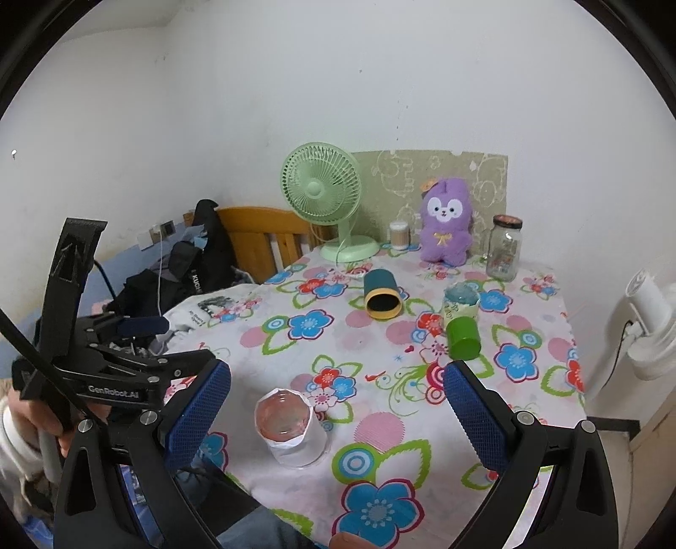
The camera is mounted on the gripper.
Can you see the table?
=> Yes
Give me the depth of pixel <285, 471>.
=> About 23.9 centimeters
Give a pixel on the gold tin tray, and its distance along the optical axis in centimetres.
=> I can't spot any gold tin tray.
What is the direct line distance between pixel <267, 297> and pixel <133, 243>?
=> About 113.8 centimeters
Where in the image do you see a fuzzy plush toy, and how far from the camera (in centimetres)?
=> <445, 222>, 58.4 centimeters
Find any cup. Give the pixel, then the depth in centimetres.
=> <292, 427>, 22.5 centimeters
